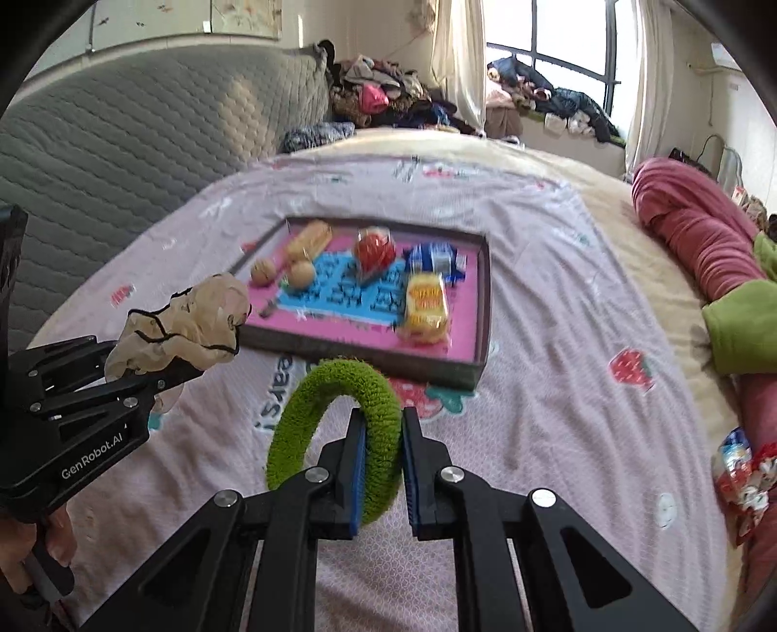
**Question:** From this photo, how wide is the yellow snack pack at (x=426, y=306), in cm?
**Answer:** 4.1 cm

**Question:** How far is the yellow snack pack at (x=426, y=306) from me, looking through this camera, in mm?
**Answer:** 278 mm

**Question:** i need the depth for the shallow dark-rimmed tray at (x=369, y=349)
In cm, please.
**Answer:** 24.5 cm

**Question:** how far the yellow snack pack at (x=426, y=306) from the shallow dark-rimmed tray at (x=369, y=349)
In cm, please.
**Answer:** 7.3 cm

